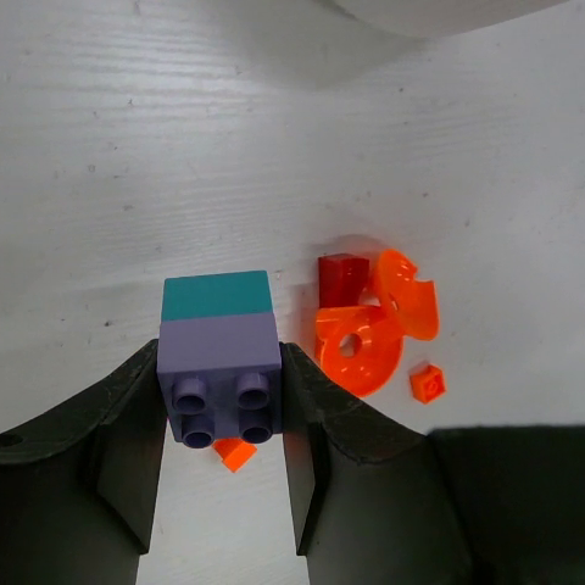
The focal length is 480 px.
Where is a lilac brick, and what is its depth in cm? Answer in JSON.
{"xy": [217, 362], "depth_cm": 12.2}
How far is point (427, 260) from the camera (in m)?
0.256
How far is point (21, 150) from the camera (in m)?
0.173
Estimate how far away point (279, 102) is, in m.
0.205
